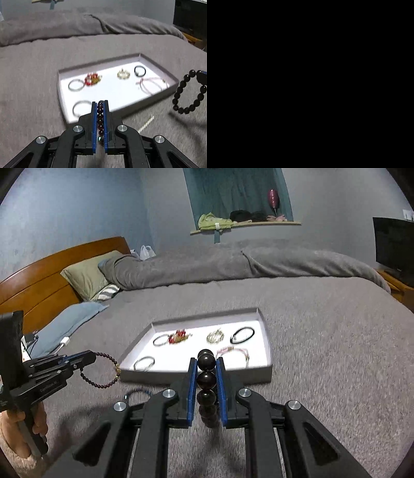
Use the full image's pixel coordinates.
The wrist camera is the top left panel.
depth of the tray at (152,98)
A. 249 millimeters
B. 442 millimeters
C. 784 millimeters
A
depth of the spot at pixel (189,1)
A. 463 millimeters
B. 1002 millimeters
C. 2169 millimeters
B
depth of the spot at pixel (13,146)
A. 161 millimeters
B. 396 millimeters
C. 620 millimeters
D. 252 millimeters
A
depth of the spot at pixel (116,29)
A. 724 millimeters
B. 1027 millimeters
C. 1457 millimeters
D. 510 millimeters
A
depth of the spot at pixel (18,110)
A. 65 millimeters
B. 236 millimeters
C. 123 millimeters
B
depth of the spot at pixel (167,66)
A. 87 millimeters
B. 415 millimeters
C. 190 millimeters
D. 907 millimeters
B
